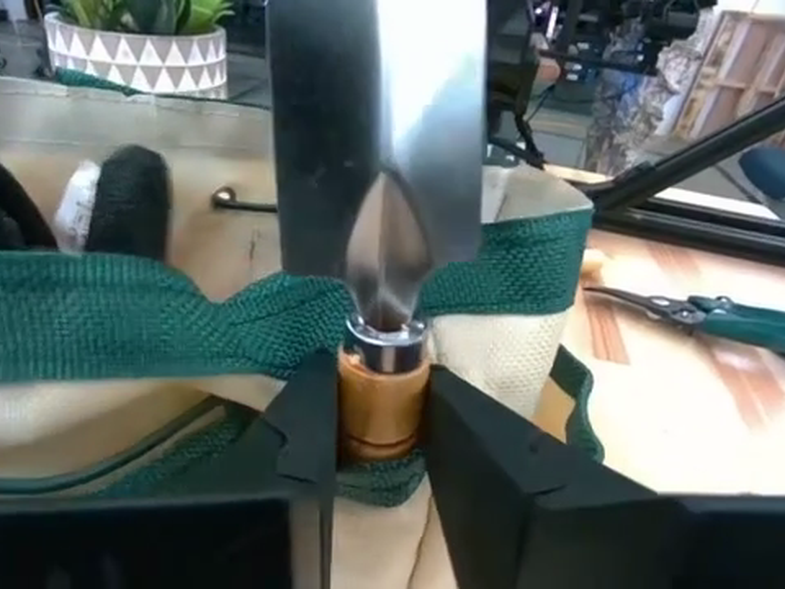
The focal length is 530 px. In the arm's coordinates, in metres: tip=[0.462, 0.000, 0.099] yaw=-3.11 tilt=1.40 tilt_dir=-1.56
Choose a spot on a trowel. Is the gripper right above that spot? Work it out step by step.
Trowel: pixel (378, 213)
Spot straight below the gripper: below the image
Offset right in the image ≈ -0.012 m
Offset up in the image ≈ -0.017 m (measured in the arm's xy plane; from this camera angle, the point appears above the landing spot)
Image right, in the arm's axes = (cos(yaw), sin(yaw)) = (cos(-3.11), sin(-3.11)) = (-1.000, -0.032)
Image up, in the arm's axes = (-sin(yaw), cos(yaw)) = (0.032, -1.000)
Move = offset right × image right + offset up × image up = -0.012 × (-1.000, -0.032) + (-0.017) × (0.032, -1.000) = (0.011, 0.017) m
New position = tip + move = (0.462, 0.000) + (0.011, 0.017) = (0.473, 0.017) m
Distance to move = √(0.011² + 0.017²) = 0.02025 m
Lined up (within 0.02 m)? 0.02025 ≥ 0.02, so no
